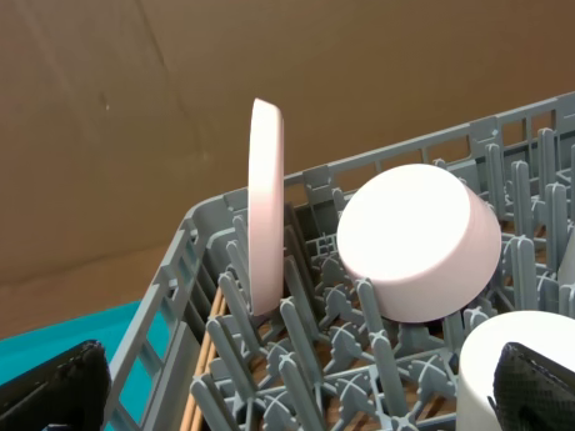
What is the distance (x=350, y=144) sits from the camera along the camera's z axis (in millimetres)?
588

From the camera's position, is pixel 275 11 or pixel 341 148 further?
pixel 341 148

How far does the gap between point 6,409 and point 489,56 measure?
2.012ft

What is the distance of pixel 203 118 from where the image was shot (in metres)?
0.577

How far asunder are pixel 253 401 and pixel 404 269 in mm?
151

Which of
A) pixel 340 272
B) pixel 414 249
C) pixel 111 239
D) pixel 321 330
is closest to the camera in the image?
pixel 414 249

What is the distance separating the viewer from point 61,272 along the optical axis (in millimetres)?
687

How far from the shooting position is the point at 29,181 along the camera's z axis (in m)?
0.626

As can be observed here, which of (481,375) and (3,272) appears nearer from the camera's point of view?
(481,375)

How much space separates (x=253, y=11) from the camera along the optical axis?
0.514 meters

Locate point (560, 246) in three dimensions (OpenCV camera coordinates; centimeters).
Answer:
(21.4, 2.4, 30.8)

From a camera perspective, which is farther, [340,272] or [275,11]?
[275,11]

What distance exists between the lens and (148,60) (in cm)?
54.3

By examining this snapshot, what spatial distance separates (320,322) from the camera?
0.356 metres

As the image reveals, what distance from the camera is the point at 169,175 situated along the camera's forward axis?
0.617 m

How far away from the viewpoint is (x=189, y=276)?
391mm

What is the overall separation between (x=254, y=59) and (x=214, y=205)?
8.43 inches

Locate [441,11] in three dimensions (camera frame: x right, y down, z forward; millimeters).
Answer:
(198, -261, 509)

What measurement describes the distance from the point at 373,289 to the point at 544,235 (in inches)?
8.49

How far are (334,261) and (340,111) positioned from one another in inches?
10.12

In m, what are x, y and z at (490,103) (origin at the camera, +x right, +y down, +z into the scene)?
(0.285, -0.158, 0.557)

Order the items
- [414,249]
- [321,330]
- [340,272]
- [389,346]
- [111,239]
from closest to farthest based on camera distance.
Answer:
[389,346] < [414,249] < [321,330] < [340,272] < [111,239]

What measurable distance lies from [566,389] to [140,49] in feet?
1.911
